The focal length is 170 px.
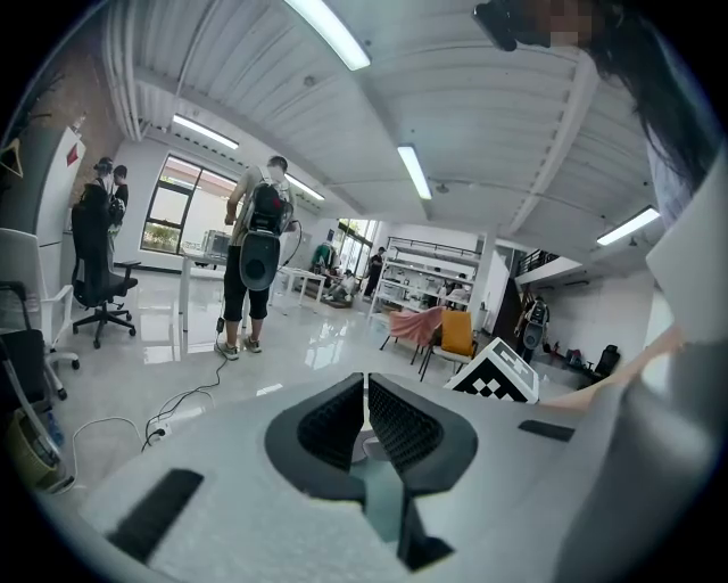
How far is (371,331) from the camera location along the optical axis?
3172mm

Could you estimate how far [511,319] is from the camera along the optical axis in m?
4.706

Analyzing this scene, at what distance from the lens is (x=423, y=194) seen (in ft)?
8.212

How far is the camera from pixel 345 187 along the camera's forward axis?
3604 millimetres

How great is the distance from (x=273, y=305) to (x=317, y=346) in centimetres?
157.1

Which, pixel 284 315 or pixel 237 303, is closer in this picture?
pixel 237 303

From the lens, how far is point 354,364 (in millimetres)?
1854

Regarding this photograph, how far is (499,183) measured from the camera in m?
1.980

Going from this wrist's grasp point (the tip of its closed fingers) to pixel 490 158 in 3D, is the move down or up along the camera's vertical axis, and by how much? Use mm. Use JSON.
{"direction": "up", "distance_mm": 1765}

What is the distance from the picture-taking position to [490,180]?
79.11 inches

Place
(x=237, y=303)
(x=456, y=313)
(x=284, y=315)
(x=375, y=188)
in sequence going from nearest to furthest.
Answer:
1. (x=237, y=303)
2. (x=456, y=313)
3. (x=284, y=315)
4. (x=375, y=188)

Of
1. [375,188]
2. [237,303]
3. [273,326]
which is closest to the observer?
[237,303]

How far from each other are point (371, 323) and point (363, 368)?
185.2 centimetres

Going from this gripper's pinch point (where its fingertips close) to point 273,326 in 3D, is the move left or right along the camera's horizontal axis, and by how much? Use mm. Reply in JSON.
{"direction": "left", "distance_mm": 1264}

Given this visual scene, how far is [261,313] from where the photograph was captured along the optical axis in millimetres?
1473

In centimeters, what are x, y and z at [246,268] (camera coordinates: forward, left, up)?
(115.2, 89.2, 16.3)

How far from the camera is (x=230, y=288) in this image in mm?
1183

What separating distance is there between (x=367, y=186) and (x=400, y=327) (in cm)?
294.7

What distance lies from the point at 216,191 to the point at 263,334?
12.596 ft

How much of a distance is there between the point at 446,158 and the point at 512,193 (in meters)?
1.145

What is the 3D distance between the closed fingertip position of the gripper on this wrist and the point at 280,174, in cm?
166.0

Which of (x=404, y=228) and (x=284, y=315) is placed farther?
(x=404, y=228)

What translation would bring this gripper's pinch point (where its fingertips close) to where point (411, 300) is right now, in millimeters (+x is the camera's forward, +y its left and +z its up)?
(3611, -1030, -177)

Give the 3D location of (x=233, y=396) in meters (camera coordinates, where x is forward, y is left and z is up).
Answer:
(0.885, 0.879, -0.724)

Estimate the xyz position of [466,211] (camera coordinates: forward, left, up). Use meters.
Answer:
(3.126, -2.157, 1.650)

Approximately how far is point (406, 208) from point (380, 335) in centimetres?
302.8

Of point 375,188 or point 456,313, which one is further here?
point 375,188
